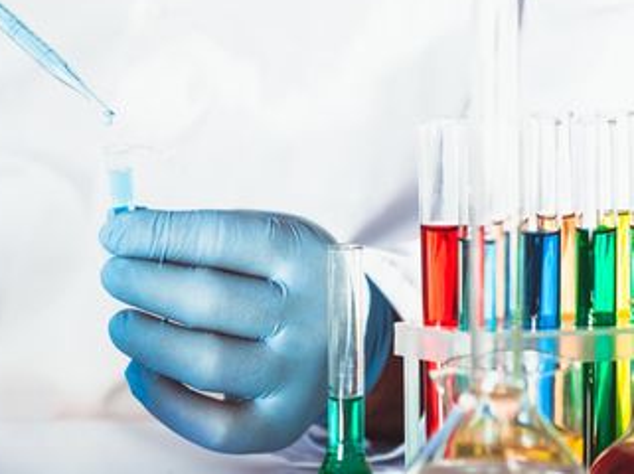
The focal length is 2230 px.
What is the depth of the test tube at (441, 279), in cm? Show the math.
Endpoints: (437, 122), (437, 428)
Actual span ≈ 11.7 cm
Span in pixels = 428 − 122 = 306 px
Distance = focal length × actual span / span in pixels = 2230 × 11.7 / 306 = 85.3 cm
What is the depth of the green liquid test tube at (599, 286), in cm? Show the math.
Endpoints: (603, 116), (601, 450)
Actual span ≈ 13.0 cm
Span in pixels = √((603 − 601)² + (450 − 116)²) = 334 px
Distance = focal length × actual span / span in pixels = 2230 × 13.0 / 334 = 86.8 cm
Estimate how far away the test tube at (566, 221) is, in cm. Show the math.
Endpoints: (565, 113), (570, 328)
Actual span ≈ 8.4 cm
Span in pixels = √((570 − 565)² + (328 − 113)²) = 215 px
Distance = focal length × actual span / span in pixels = 2230 × 8.4 / 215 = 87.1 cm
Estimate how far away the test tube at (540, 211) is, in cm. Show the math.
Endpoints: (540, 120), (540, 330)
Actual span ≈ 8.1 cm
Span in pixels = 330 − 120 = 210 px
Distance = focal length × actual span / span in pixels = 2230 × 8.1 / 210 = 86.0 cm
